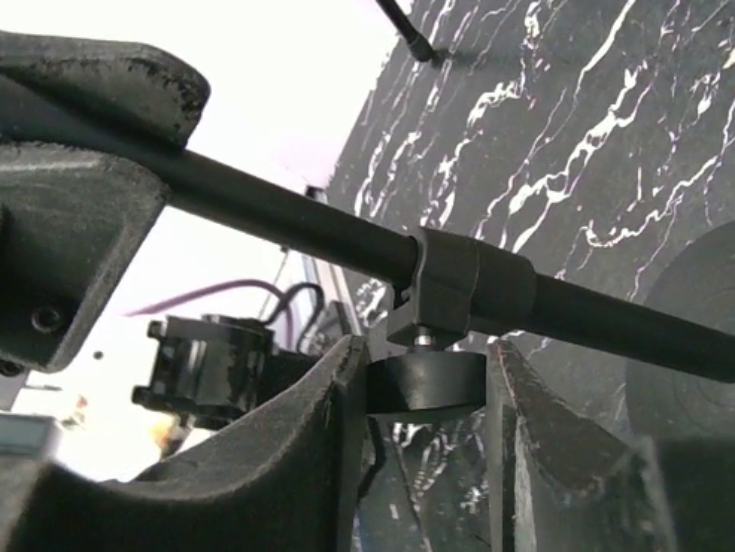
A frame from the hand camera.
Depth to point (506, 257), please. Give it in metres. About 0.154 m.
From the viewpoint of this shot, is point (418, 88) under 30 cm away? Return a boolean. False
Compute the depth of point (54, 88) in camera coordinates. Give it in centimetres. About 12.4 cm.
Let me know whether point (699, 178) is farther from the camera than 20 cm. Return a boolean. True
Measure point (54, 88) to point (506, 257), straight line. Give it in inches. About 3.9 in.
